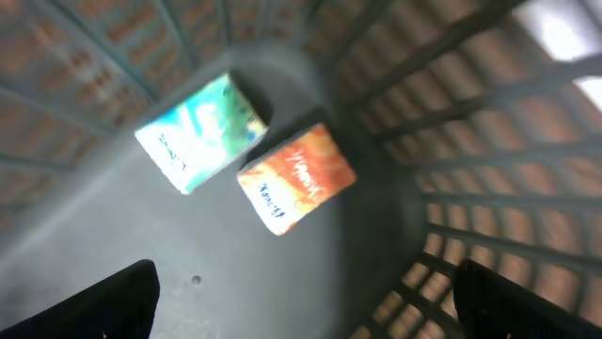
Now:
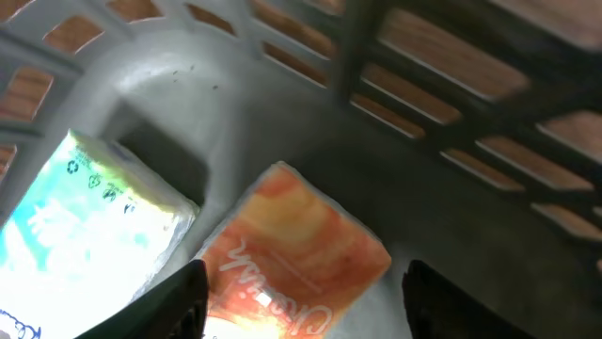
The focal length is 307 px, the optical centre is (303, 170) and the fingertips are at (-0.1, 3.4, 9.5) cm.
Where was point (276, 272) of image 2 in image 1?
[311, 167]
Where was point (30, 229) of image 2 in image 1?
[196, 113]
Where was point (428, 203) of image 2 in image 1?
[370, 166]
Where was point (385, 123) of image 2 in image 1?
[365, 123]
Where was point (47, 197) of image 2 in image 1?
[209, 101]
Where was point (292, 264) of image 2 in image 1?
[318, 165]
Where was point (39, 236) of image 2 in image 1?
[199, 118]
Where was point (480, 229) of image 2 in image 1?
[388, 183]
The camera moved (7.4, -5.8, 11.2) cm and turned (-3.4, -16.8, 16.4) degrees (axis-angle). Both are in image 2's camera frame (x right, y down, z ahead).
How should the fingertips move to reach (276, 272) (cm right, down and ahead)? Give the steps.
Match in image 1: (311, 167)
Lens distortion: small
Corrected for the turn = (311, 167) rotated by (3.4, 16.8, -16.4) degrees = (399, 133)
Shift in y = 133 − 272 = -139 px
Pixels from centre = 133 − 170 = -37 px
Depth = (focal length × move down − pixels from centre × move ahead) / shift = (307 × (-5.8) − (-37) × 11.2) / (-139) = (-1780.6 − (-414.4)) / (-139) = -1366.2 / (-139) = 9.8 cm
Right of the camera = (x − centre x) × depth / focal length = (276 − 303) × 9.8 / 307 = -0.9 cm
Down from the camera = (y − centre y) × depth / focal length = (272 − 170) × 9.8 / 307 = 3.3 cm
Offset = (right, down, depth) − fingertips = (-0.9, 3.3, 9.8) − (-0.1, 3.4, 9.5) = (-0.8, -0.1, 0.3) cm
Between the fingers? yes
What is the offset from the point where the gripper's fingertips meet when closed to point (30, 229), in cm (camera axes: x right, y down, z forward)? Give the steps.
Match in image 1: (196, 113)
Lens distortion: small
Corrected for the turn = (196, 113) rotated by (3.4, 16.8, -16.4) degrees = (275, 117)
Shift in x = 275 − 30 = 245 px
Pixels from centre = 275 − 303 = -28 px
Depth = (focal length × move right − pixels from centre × move ahead) / shift = (307 × 7.4 − (-28) × 11.2) / 245 = (2271.8 − (-313.6)) / 245 = 2585.4 / 245 = 10.6 cm
Right of the camera ≈ -9.6 cm
Down from the camera ≈ 2.1 cm
Offset = (right, down, depth) − fingertips = (-9.6, 2.1, 10.6) − (-0.1, 3.4, 9.5) = (-9.5, -1.3, 1.1) cm
Between the fingers? no
